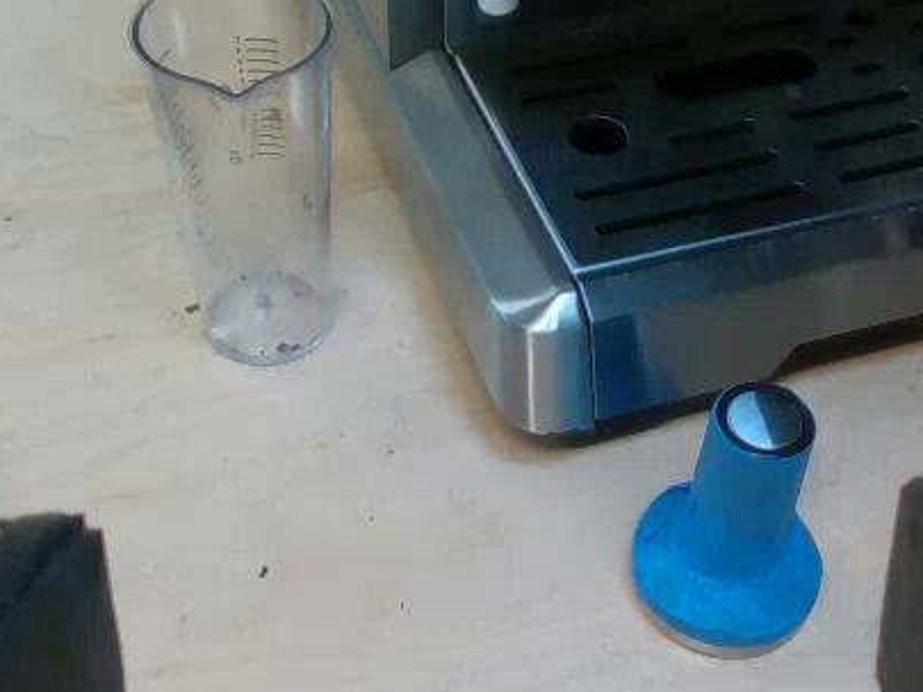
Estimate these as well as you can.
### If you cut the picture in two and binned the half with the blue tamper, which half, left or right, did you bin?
right

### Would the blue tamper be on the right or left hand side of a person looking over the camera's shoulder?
right

